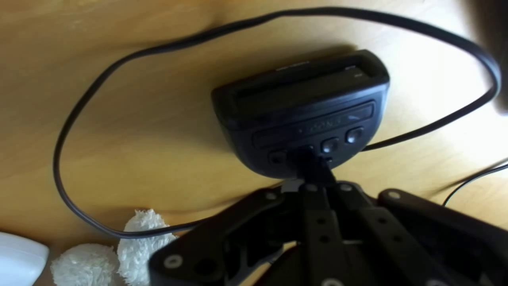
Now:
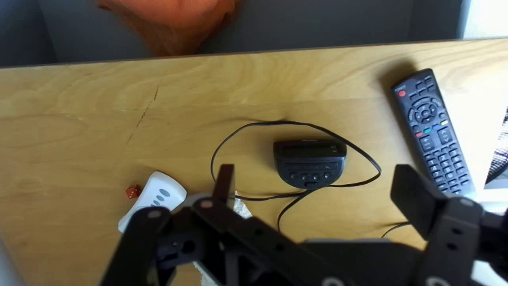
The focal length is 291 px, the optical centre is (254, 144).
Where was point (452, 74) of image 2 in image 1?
out of view
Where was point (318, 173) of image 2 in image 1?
[334, 137]
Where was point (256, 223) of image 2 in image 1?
on the gripper
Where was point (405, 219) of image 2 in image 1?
[471, 173]
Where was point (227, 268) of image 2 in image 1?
on the gripper
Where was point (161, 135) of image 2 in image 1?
out of view
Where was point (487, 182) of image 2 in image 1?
out of view
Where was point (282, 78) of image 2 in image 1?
out of view
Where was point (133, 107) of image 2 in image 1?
out of view
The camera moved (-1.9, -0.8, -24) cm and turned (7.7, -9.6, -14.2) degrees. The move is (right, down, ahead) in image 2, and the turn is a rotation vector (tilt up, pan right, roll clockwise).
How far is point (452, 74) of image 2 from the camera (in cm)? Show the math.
Same point in image 1: out of view, so can't triangulate
Estimated depth ≈ 36.2 cm
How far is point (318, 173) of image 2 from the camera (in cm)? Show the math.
Same point in image 1: (334, 137)
Lens distortion: small
With the camera's turn undone = (334, 137) rotated by (-7.7, 9.6, 14.2) degrees = (384, 204)
Shift in x = 384 - 318 = 66 px
Pixels from centre = 384 - 254 = 130 px
Depth = (focal length × move right - pixels from centre × move ahead) / shift = (291 × (-1.9) - 130 × (-24)) / 66 = (-552.9 - (-3120)) / 66 = 2567.1 / 66 = 38.9 cm
